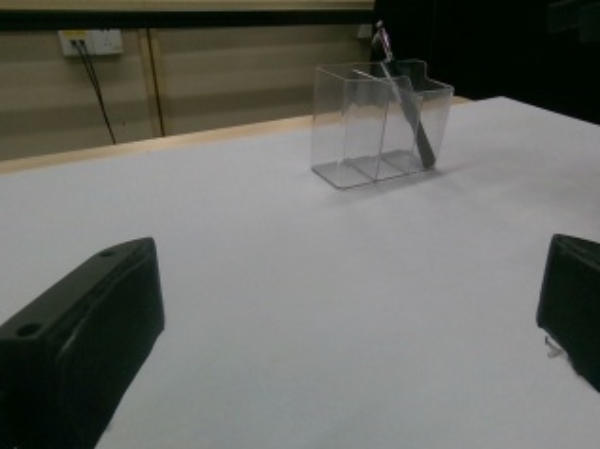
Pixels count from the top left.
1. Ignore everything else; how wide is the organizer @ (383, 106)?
about 130 mm
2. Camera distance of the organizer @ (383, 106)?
about 356 mm
